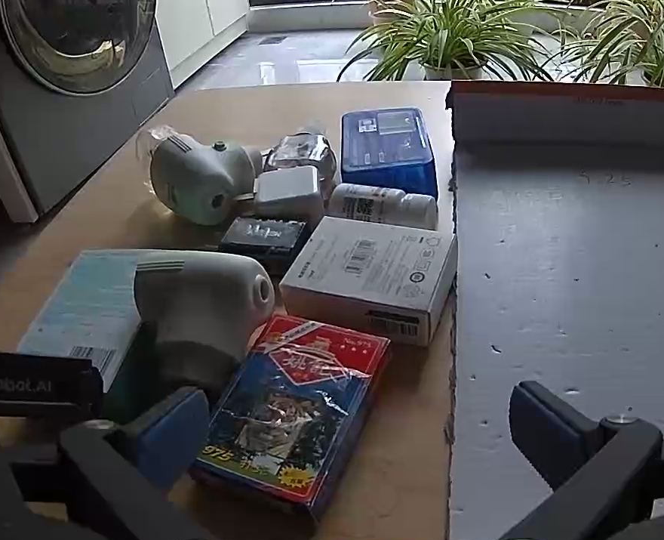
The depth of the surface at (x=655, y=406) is 19.9 cm.
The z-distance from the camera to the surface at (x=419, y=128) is 34.4 cm.
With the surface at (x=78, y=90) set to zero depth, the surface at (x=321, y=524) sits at -83.1 cm.
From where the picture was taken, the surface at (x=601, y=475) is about 7.0 cm away.
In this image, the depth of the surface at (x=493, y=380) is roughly 22.6 cm.
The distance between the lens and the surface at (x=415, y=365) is 24.1 cm.
